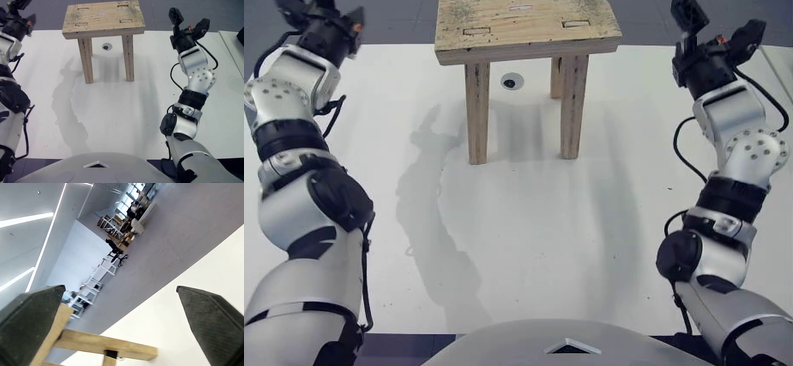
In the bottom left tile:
The distance from the camera to the spot at x=202, y=283 is 27.8 cm.
The spot at x=228, y=255 lies at roughly 26.4 cm from the camera.
From the camera's viewpoint, the closer of the spot at x=191, y=321 and the spot at x=224, y=286 is the spot at x=191, y=321.
distance from the spot at x=52, y=293 to the spot at x=191, y=321 is roughly 9.7 cm
The photo places the spot at x=52, y=293 at a depth of 8.0 cm.
In this image, the depth of the spot at x=135, y=352 is roughly 23.7 cm.
The distance from the camera to the spot at x=222, y=355 is 5.4 cm.
